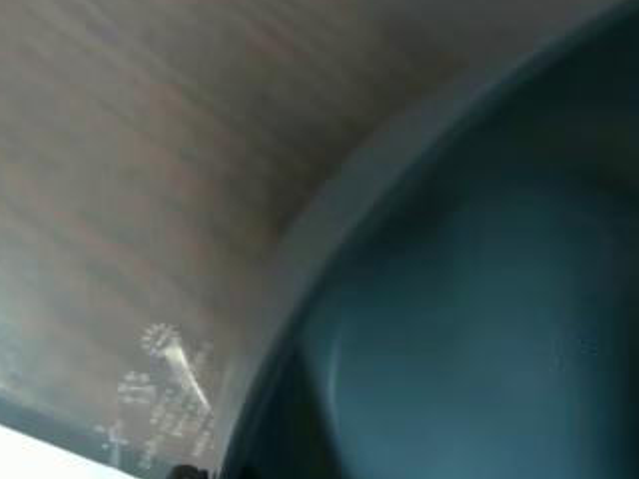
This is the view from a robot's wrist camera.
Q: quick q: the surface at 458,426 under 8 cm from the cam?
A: no
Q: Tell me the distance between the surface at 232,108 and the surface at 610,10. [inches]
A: 4.3 in
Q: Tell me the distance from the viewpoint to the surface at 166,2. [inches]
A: 6.4 in
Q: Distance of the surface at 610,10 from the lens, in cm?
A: 20.0 cm
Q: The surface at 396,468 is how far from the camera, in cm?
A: 15.5 cm
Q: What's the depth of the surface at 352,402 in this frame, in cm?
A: 15.4 cm
